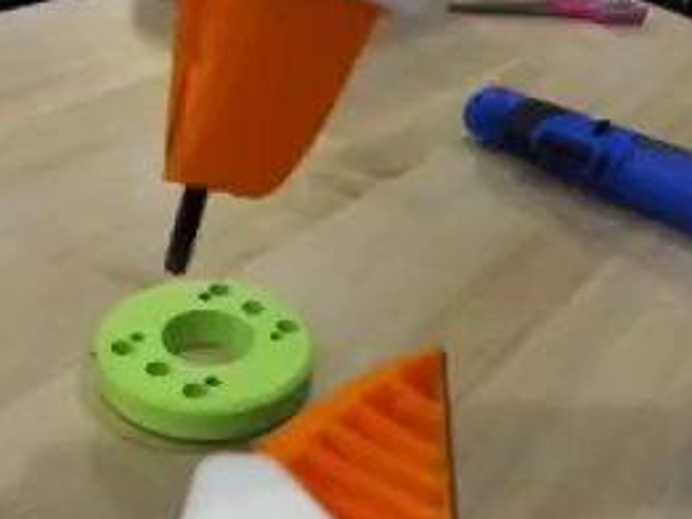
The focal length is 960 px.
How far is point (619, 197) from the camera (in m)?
0.59
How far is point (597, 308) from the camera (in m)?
0.51
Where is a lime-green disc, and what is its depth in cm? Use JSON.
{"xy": [205, 345], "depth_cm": 42.1}
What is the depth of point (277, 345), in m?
0.40
